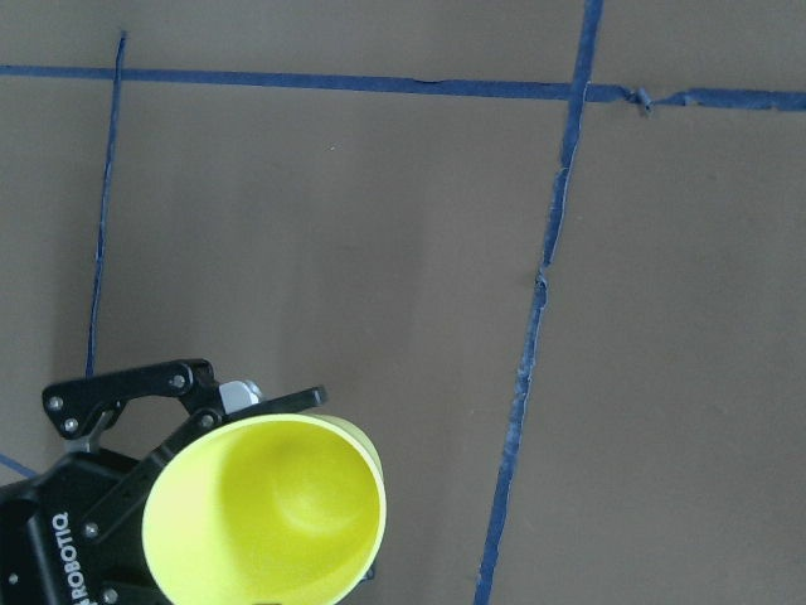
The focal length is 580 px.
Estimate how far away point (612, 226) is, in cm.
33.7
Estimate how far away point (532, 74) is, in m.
0.354
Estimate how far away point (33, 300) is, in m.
0.575
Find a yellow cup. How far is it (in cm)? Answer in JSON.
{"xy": [267, 511], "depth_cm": 23.3}
